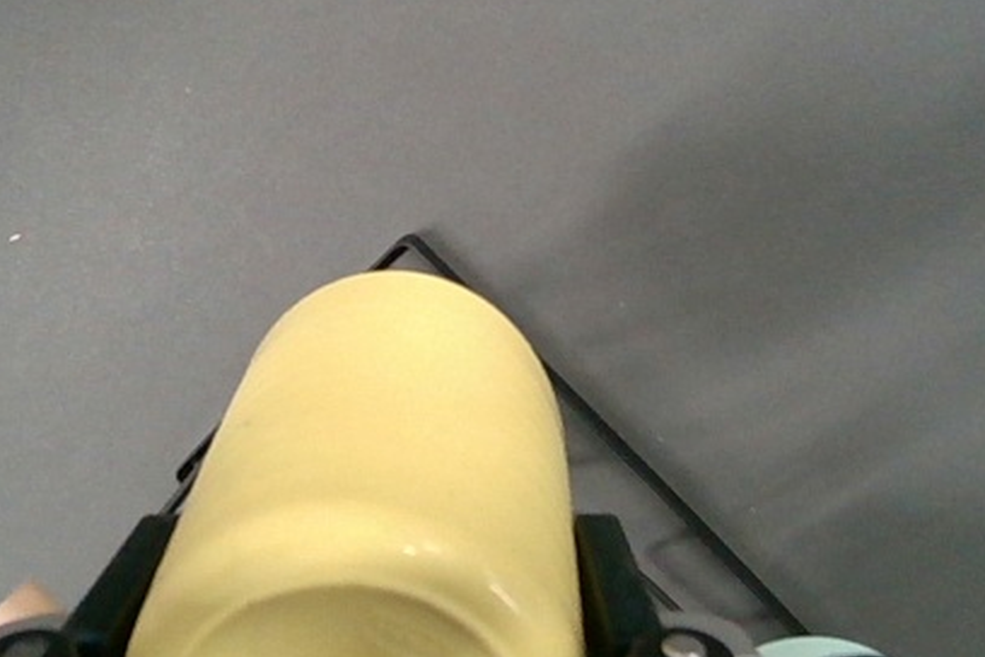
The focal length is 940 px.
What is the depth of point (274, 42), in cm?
32.5
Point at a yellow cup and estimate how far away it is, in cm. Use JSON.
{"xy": [368, 551], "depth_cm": 11.3}
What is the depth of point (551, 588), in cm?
12.0
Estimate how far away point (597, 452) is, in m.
0.339
